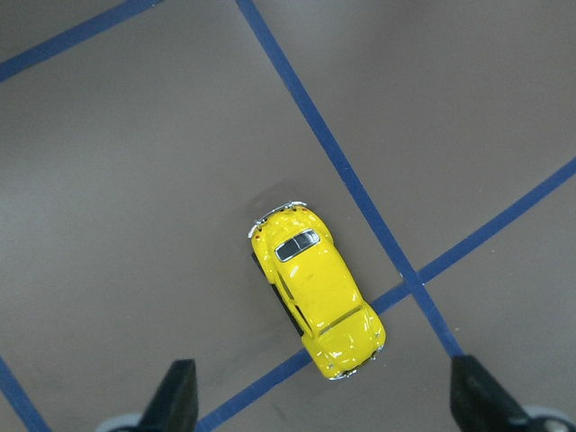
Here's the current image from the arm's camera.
(1) How far ahead along the tool axis is the yellow beetle car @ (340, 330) from the TCP? No need to be exact. Tell me briefly.
Solution: The yellow beetle car is 80 millimetres ahead.
(2) Which direction, left or right, aligns the end effector with the yellow beetle car? Tell me briefly.
Solution: I'm going with right.
